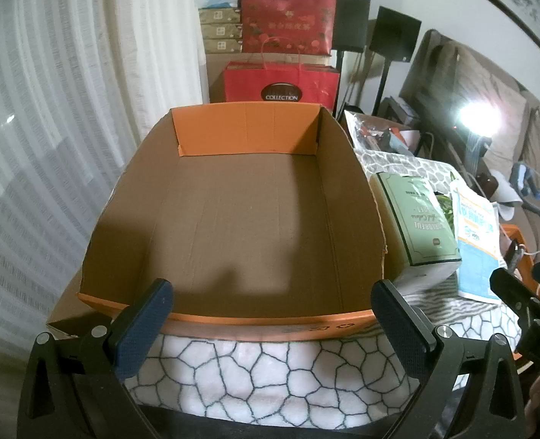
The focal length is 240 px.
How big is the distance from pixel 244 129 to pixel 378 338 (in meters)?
0.338

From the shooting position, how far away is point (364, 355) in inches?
7.66

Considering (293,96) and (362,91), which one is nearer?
(293,96)

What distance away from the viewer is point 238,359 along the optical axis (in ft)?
0.647

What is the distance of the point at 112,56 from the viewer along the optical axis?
23.6 centimetres

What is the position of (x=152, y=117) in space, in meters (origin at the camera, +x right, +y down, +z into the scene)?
(-0.204, -0.176, 0.345)

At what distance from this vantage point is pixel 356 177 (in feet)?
0.777

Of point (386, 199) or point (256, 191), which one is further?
point (256, 191)

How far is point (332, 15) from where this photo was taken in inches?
18.89

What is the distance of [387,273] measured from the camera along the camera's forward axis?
0.215 meters

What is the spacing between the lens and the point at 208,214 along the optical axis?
29.8cm

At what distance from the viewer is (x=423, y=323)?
0.068m

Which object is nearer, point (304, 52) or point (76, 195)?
point (76, 195)

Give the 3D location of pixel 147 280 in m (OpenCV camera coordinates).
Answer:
(-0.142, 0.071, 0.240)

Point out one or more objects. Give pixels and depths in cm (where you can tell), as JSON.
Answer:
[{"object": "curtain", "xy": [45, 121]}, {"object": "green tissue pack", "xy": [415, 220], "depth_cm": 20.7}, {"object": "orange cardboard box", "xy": [235, 216], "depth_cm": 29.8}]

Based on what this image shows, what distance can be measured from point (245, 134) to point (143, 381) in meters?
0.361

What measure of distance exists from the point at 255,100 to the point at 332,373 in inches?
26.20
